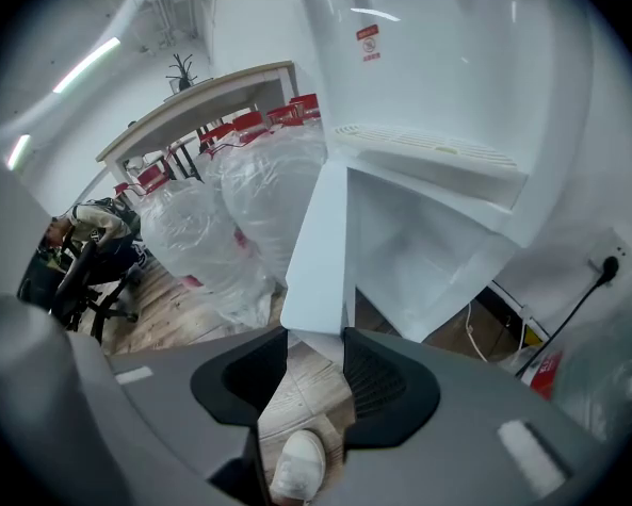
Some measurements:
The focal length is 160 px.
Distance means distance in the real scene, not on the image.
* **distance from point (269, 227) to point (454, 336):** 56.7 centimetres
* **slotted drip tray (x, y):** (428, 148)
